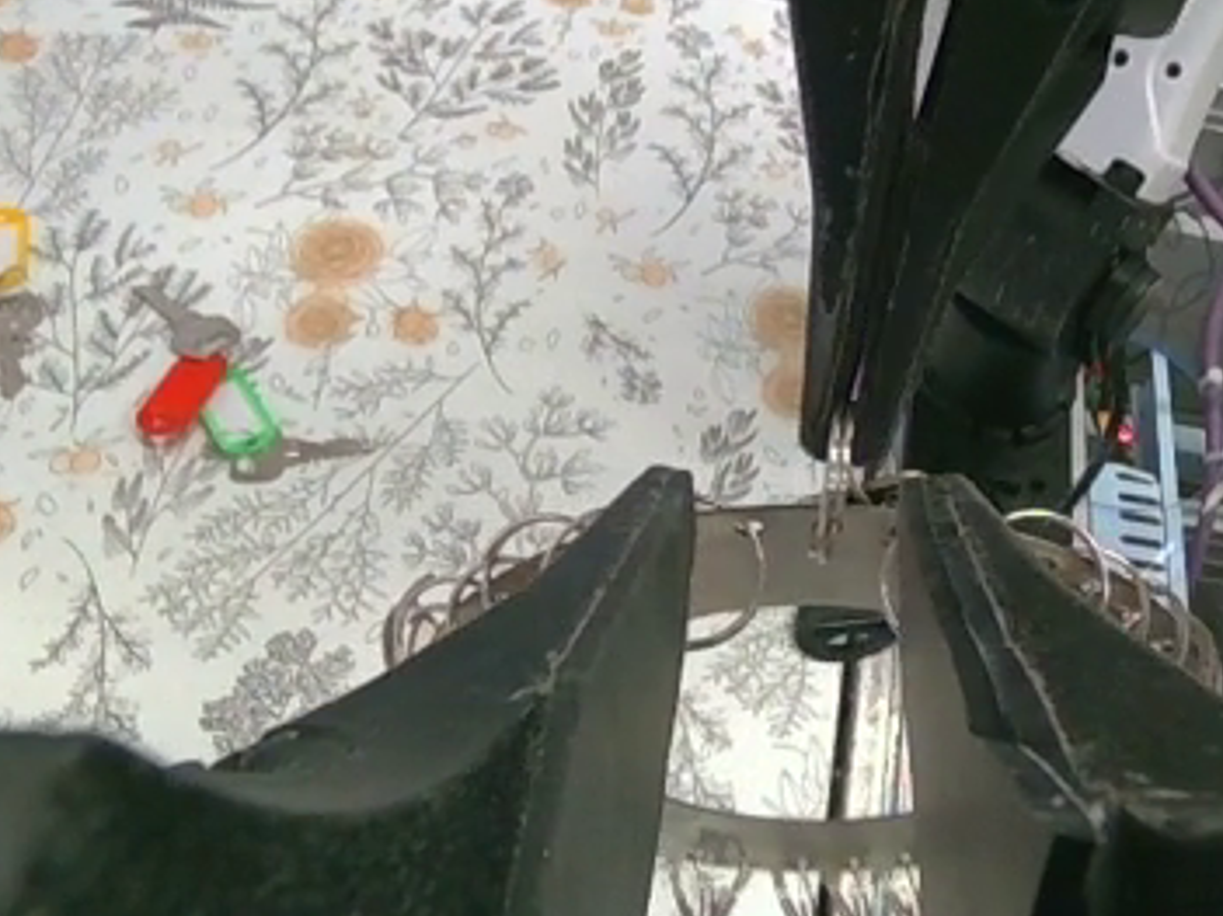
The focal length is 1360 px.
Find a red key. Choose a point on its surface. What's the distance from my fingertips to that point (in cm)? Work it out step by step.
Where the fingertips would meet: pixel (785, 501), depth ≈ 14.9 cm
Red key: pixel (172, 409), depth ≈ 52.4 cm
Forward = object depth - fingertip depth = 52.4 - 14.9 = 37.5 cm
Right of the fingertips ≈ -24.8 cm
Down from the fingertips ≈ 1.2 cm
Distance = sqrt(forward^2 + right^2 + down^2) = sqrt(37.5^2 + (-24.8)^2 + 1.2^2) = 45.0 cm
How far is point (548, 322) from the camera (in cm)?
58.9
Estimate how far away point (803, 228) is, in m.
0.650
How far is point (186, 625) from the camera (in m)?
0.475
